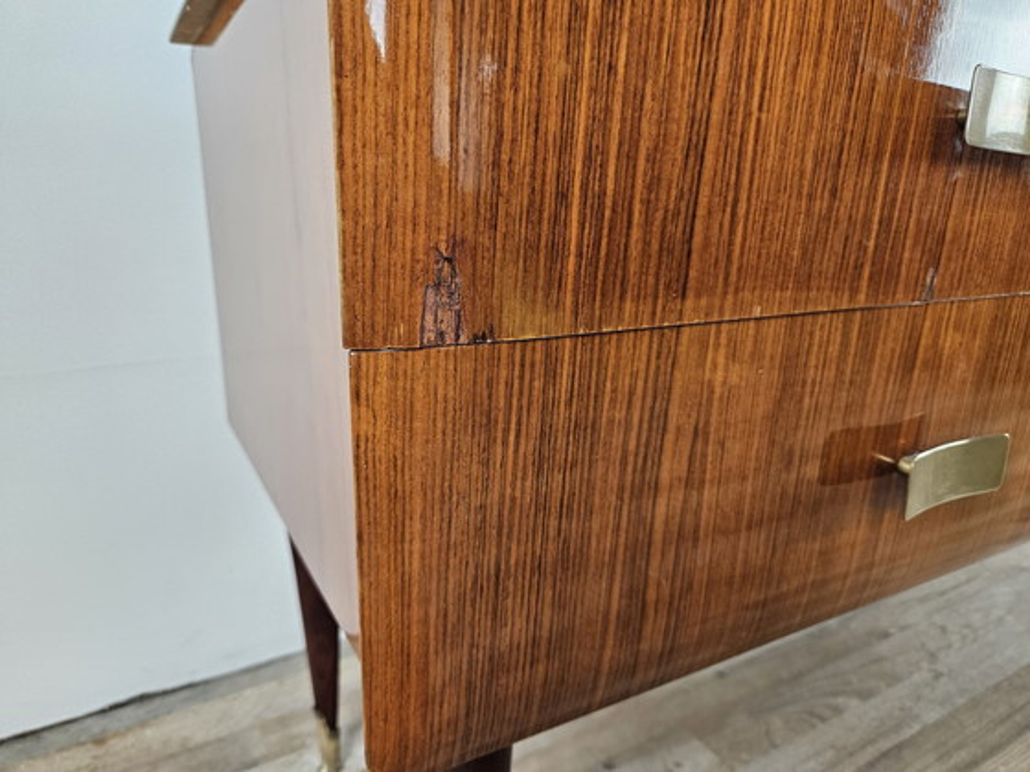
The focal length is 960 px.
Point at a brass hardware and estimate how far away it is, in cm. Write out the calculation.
Position in the image: (953, 471)
Opposite edges: (909, 489), (1007, 451)
Apparent span = √((1007 − 909)² + (489 − 451)²) = 105 px
True span ≈ 7.0 cm
Distance from the camera = focal length × true span ÷ apparent span = 960 × 7.0 ÷ 105 = 64.0 cm
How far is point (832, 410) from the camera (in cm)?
59.2
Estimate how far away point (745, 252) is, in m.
0.527
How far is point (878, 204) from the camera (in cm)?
55.8
